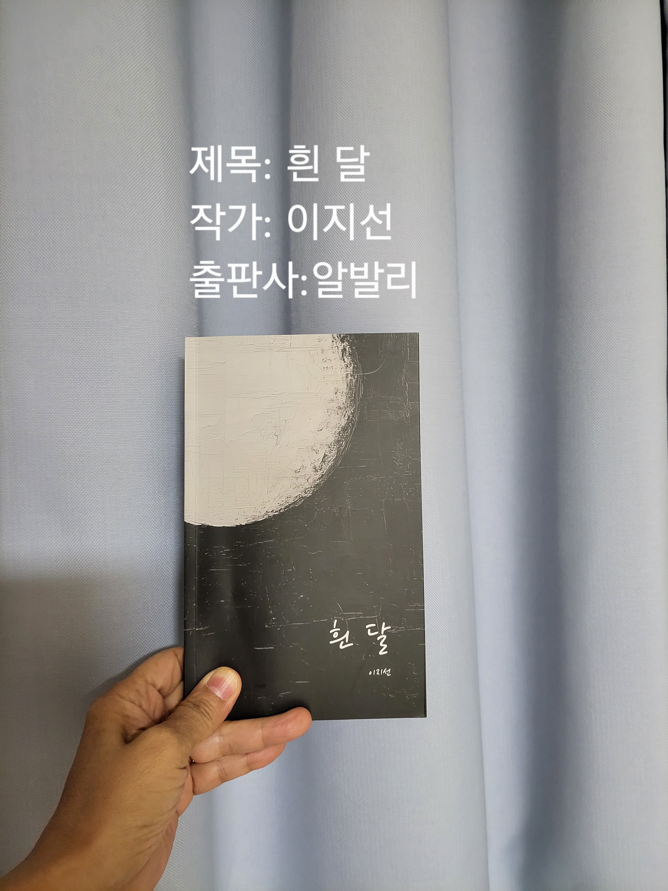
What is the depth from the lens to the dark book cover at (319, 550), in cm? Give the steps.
Opposite edges: (315, 335), (315, 718)
Actual size across the view ≈ 20.6 cm
Size in the image = 718 − 335 = 383 px
Focal length ≈ 620 px
Distance from the camera = focal length × actual size / size in the image = 620 × 20.6 / 383 = 33.3 cm
